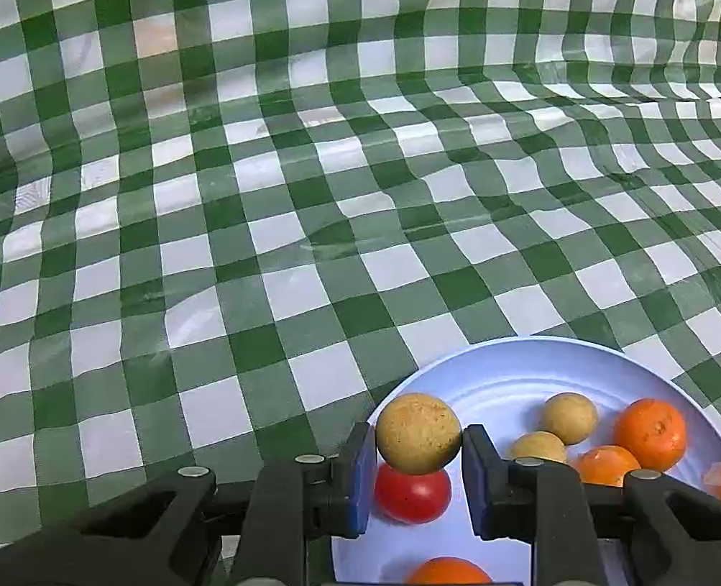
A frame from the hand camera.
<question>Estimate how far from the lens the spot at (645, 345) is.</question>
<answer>Maybe 29 cm.</answer>
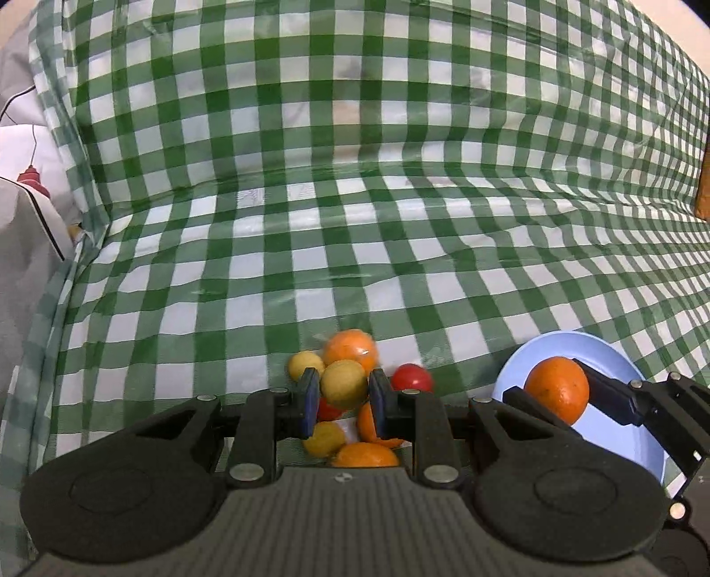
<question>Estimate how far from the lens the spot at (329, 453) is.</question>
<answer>Maybe 19 cm.</answer>
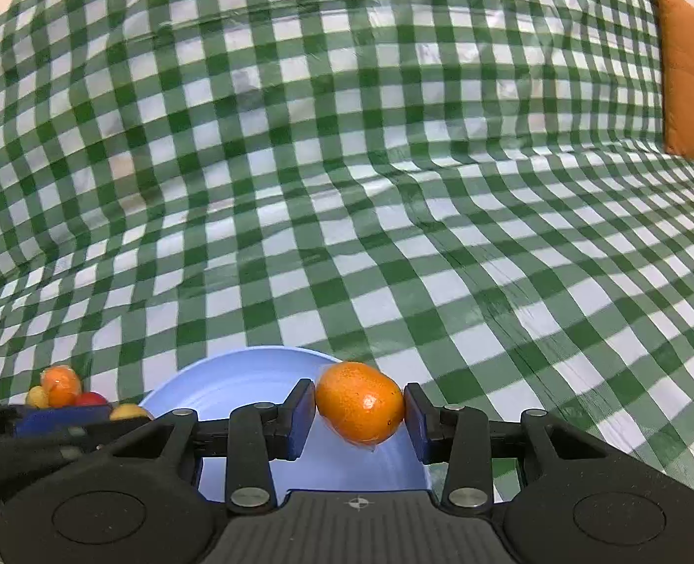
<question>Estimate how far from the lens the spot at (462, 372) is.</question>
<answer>Maybe 25 cm.</answer>
